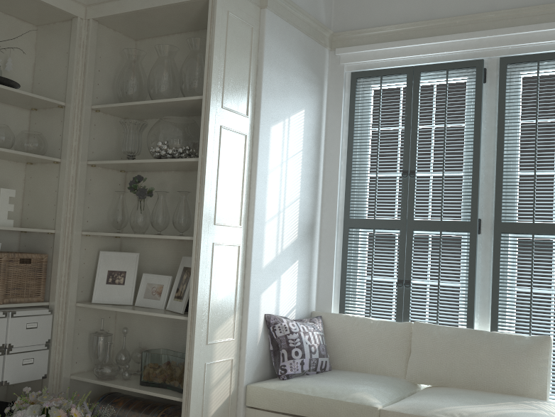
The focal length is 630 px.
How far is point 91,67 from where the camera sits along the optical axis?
373cm

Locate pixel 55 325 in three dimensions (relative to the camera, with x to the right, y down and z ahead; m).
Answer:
(-1.25, 0.66, 3.60)

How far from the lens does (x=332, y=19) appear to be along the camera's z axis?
4253mm

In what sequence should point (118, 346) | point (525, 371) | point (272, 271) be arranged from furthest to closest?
point (118, 346)
point (272, 271)
point (525, 371)

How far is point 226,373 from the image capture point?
11.0 feet

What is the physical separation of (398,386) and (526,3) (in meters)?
2.31

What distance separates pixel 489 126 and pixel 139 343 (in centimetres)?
243

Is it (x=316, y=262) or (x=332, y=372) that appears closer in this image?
(x=332, y=372)

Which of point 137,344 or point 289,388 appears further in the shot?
point 137,344

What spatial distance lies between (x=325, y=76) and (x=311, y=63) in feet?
0.64

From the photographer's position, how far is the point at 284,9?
12.2 feet

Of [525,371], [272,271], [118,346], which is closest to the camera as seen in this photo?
[525,371]

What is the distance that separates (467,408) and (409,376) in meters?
0.64

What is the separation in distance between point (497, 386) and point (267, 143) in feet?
6.02

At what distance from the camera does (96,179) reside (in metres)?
3.80

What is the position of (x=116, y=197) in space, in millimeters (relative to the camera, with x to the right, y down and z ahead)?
(-989, -70, 3936)

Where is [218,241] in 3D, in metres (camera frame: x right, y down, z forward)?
(-0.30, 0.17, 3.28)

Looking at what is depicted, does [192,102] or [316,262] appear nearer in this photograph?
[192,102]

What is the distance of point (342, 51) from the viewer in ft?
13.6

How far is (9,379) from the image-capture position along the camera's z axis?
3.34 meters

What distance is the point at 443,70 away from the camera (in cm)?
386

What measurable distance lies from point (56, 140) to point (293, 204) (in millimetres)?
1441

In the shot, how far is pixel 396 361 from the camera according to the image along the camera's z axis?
365 centimetres
